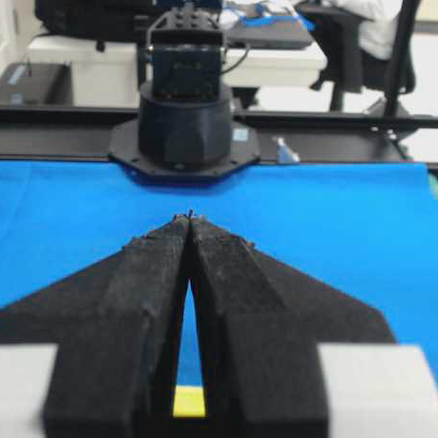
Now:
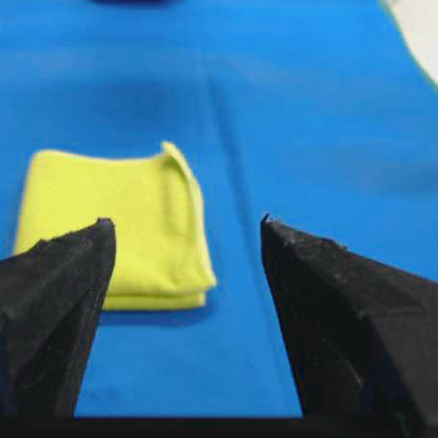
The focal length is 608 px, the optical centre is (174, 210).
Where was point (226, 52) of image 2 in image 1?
[278, 237]
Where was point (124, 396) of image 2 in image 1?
out of view
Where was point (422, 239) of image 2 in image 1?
out of view
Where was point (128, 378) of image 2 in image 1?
out of view
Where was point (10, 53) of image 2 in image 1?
[59, 241]
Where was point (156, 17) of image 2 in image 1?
[205, 201]
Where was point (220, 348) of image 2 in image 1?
out of view
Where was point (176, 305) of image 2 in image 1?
out of view
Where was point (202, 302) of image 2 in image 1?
out of view
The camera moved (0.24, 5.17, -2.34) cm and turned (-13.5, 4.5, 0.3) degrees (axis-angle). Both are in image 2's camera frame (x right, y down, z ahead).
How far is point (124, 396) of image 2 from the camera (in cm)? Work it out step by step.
Match in image 1: out of view, so can't triangulate
Estimated depth ≈ 38.4 cm
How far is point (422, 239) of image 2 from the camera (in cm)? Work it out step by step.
Match in image 1: out of view, so can't triangulate
Estimated depth ≈ 49.7 cm
